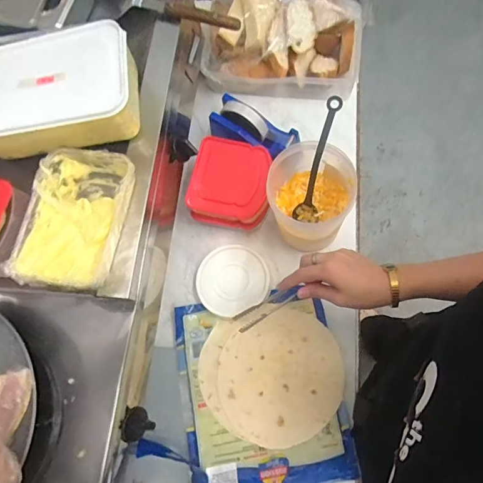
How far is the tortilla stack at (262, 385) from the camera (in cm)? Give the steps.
Opposite edges: (197, 378), (345, 378)
True size ≈ 23.1 cm
Size in pixels = 345 - 197 = 148 px
Focal length ≈ 380 px
Distance from the camera = focal length × true size / size in pixels = 380 × 23.1 / 148 = 59.3 cm
